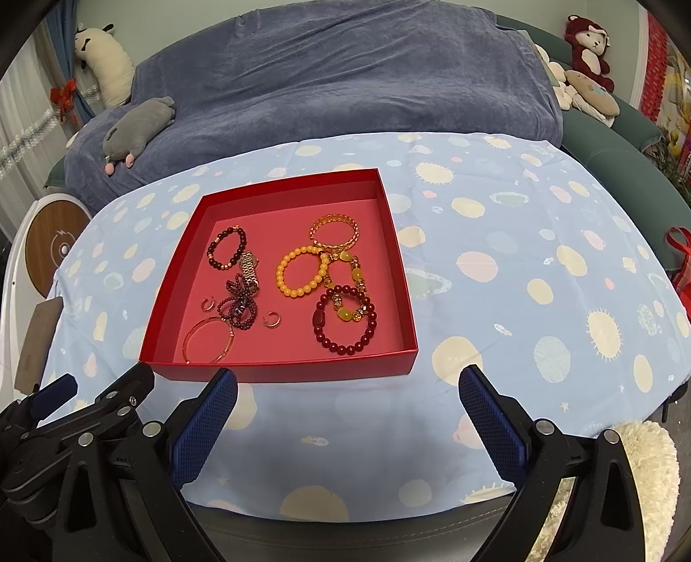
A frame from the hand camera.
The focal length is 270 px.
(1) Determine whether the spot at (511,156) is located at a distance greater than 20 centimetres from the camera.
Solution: Yep
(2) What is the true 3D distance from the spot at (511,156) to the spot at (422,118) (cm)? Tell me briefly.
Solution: The straight-line distance between the spot at (511,156) and the spot at (422,118) is 50.5 centimetres.
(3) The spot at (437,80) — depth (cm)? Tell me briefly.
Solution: The camera is separated from the spot at (437,80) by 89.5 centimetres.
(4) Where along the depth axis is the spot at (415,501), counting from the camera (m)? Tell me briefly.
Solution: The range from the camera to the spot at (415,501) is 0.150 metres.
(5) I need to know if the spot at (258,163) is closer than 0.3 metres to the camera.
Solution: Nope
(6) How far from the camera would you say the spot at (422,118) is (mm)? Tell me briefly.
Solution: The camera sees the spot at (422,118) at a depth of 814 millimetres.
